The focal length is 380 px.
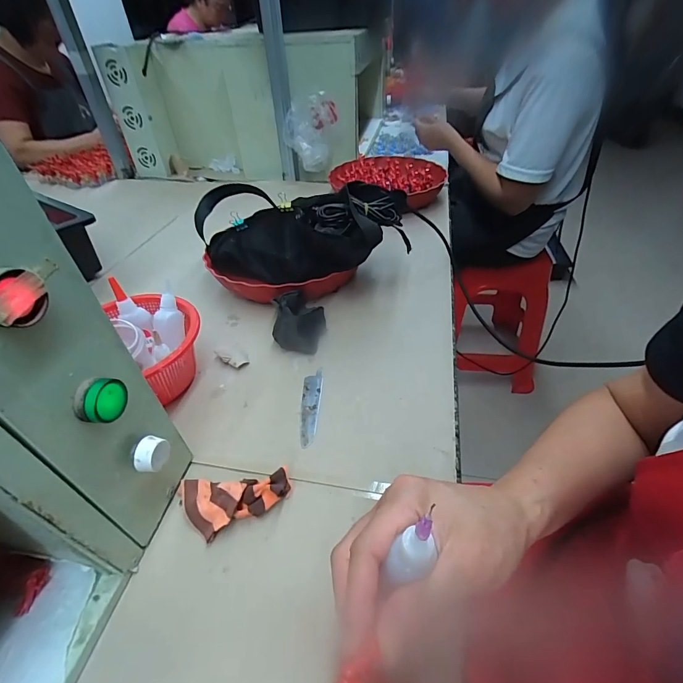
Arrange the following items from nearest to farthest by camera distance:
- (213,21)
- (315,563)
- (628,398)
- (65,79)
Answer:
(315,563) < (628,398) < (65,79) < (213,21)

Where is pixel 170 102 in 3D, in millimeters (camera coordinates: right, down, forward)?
(-441, -615, 973)

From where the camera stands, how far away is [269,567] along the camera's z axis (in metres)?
0.29

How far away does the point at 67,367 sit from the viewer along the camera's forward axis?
22.2 centimetres

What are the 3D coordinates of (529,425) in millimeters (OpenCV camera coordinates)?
(631, 281, 1270)

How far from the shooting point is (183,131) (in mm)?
1067

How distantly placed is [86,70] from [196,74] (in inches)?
8.99

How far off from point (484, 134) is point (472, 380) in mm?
771

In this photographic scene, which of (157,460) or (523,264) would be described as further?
(523,264)

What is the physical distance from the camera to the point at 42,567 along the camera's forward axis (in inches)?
11.05

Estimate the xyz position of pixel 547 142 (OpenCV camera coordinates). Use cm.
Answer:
(39.4, -38.1, 72.4)

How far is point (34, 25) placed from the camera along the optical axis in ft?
3.50

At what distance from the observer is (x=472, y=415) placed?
4.245 feet

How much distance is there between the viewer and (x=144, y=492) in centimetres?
30.1

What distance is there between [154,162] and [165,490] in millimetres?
907

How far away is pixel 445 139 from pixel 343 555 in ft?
3.18

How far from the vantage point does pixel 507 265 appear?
1.04 meters

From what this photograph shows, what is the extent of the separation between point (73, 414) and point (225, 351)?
0.773 feet

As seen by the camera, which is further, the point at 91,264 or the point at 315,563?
the point at 91,264

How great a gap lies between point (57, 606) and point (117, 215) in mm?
916

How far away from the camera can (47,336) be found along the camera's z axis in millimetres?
208

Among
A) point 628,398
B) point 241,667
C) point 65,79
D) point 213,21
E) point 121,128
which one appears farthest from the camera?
point 213,21

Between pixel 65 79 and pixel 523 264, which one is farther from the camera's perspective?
pixel 65 79
